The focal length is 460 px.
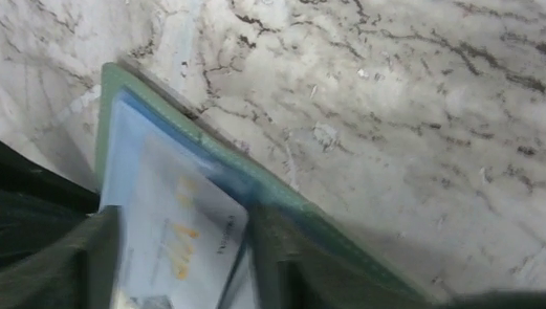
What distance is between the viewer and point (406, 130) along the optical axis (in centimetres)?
12.1

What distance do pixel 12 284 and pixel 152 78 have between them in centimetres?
11.4

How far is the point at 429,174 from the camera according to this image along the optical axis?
0.120 meters

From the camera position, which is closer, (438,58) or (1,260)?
(438,58)

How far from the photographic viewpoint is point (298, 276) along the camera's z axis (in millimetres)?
91

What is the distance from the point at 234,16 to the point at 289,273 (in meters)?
0.086

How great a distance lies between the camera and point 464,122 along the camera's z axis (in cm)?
11.2

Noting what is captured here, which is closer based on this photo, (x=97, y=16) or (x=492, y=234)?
(x=492, y=234)

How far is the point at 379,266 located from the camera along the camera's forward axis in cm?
13.6

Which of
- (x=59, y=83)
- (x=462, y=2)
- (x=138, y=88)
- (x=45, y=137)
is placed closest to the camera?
(x=462, y=2)

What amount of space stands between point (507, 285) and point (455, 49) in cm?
5.7

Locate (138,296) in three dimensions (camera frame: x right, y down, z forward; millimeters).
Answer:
(-64, 68, 210)

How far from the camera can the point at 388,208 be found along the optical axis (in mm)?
129

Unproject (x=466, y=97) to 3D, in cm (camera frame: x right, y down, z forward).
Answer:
(4.4, -1.3, 11.0)

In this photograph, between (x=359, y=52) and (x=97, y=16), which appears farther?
(x=97, y=16)

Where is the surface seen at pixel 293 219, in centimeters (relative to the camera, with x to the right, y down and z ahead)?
(0.6, 2.1, 15.0)

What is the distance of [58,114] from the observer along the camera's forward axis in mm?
234

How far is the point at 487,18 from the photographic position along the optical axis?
0.340 feet

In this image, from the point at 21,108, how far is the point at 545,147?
0.266 metres

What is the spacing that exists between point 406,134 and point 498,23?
0.032m

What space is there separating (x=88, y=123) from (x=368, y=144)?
0.147 meters

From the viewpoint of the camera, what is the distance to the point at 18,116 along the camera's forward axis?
0.269 metres

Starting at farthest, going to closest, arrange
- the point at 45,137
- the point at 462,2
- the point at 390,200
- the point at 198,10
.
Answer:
the point at 45,137 → the point at 198,10 → the point at 390,200 → the point at 462,2
